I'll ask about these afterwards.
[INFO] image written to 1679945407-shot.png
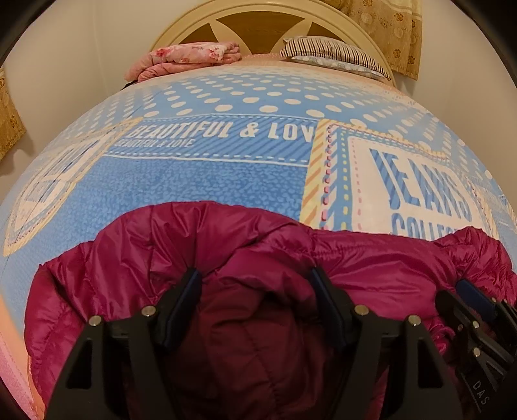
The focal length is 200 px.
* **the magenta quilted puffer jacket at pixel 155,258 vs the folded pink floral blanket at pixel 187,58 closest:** the magenta quilted puffer jacket
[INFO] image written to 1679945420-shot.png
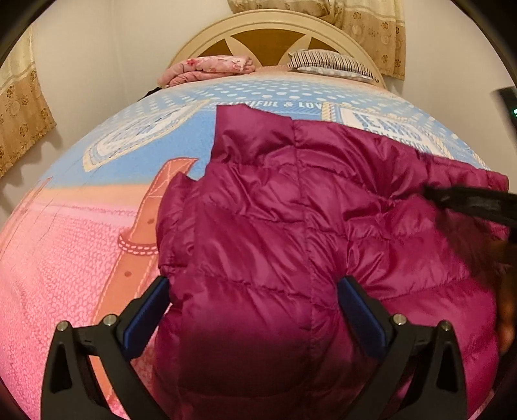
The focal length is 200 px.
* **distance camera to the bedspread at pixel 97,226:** 6.9 in
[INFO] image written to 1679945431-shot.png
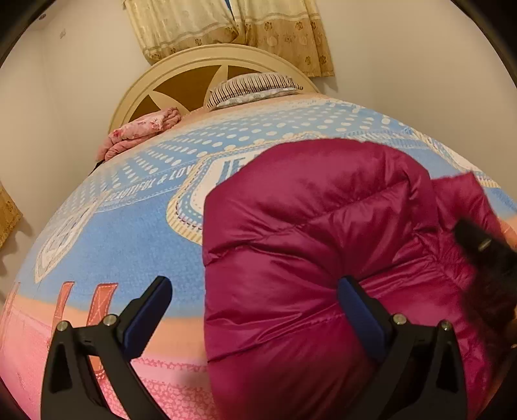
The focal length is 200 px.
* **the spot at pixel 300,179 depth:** 4.7 in
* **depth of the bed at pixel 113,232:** 12.2 in
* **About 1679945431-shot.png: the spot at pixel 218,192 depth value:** 5.7 in
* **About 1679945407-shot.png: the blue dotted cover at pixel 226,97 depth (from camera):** 12.9 in
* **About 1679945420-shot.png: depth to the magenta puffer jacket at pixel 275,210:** 4.6 in
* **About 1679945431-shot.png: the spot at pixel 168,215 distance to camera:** 12.0 in
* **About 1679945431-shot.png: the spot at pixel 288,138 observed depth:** 17.4 in
